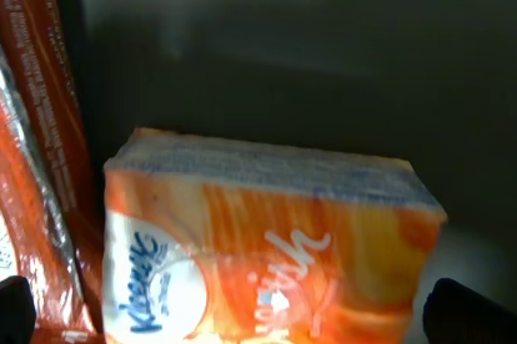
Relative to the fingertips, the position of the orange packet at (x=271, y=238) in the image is higher.
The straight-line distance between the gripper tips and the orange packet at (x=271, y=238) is 23 millimeters.
